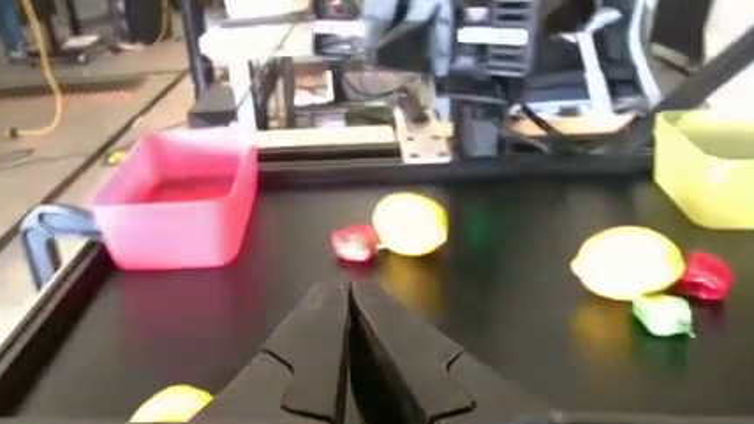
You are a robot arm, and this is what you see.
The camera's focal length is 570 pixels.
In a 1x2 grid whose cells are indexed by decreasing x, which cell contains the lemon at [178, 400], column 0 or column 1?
Column 1.
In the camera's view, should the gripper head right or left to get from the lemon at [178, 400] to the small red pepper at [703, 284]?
Right.
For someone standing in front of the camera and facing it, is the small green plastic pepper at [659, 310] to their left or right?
Left.
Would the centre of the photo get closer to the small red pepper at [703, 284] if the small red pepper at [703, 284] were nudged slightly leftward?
Yes.
